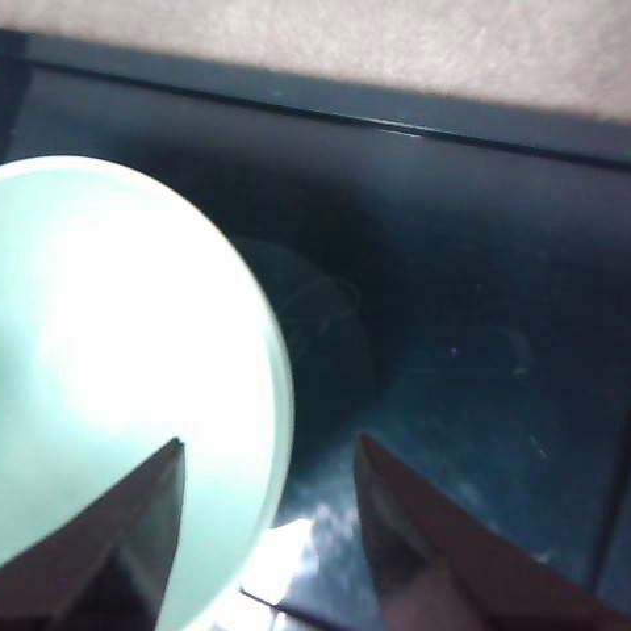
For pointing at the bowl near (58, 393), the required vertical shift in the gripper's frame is down.
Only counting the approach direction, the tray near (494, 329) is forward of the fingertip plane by 44 mm.
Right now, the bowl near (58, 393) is 100 mm from the gripper tips.
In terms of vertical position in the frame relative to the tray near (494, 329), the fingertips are further down.
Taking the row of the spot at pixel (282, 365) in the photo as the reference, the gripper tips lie below it.
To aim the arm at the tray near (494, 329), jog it 61 mm to the right and 10 mm up.
